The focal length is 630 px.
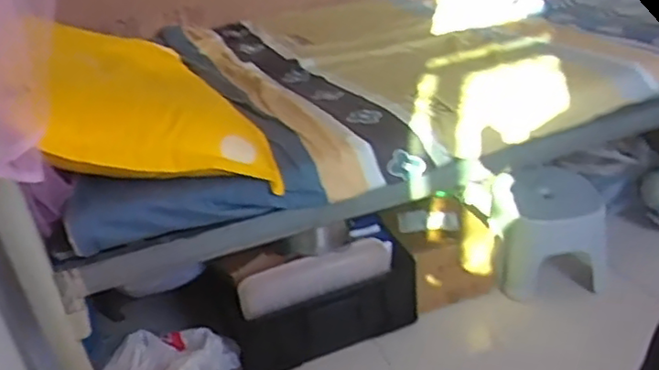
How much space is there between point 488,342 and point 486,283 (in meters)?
0.137

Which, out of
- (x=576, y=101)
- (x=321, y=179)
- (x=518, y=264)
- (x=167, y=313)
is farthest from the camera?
(x=167, y=313)

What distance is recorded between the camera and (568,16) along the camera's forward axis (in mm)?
1573

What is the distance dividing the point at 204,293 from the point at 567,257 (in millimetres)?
842

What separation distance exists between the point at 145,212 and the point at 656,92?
973 millimetres

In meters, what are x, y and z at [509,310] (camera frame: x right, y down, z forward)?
(0.402, 0.281, 1.416)

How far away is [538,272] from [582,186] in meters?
0.220

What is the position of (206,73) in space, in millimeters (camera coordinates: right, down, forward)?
(-270, -244, 1390)

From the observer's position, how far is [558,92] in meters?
1.175

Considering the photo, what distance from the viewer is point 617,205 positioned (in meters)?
1.635

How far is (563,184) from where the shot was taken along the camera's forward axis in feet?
4.688

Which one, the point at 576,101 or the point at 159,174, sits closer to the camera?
the point at 159,174

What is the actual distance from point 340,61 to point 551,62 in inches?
17.77

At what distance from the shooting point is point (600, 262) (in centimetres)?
139.1

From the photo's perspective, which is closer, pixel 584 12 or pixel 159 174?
pixel 159 174

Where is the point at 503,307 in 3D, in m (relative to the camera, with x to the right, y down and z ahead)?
(0.391, 0.274, 1.421)

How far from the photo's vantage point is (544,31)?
4.759 feet

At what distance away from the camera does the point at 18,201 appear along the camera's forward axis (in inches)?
33.99

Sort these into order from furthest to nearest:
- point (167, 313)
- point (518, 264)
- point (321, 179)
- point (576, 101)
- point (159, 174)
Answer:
point (167, 313)
point (518, 264)
point (576, 101)
point (321, 179)
point (159, 174)

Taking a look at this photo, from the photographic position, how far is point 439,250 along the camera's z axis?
1362mm

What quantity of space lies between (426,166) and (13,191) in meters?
0.620

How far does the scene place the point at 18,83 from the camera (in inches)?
30.41

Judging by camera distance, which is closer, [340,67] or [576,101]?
[576,101]
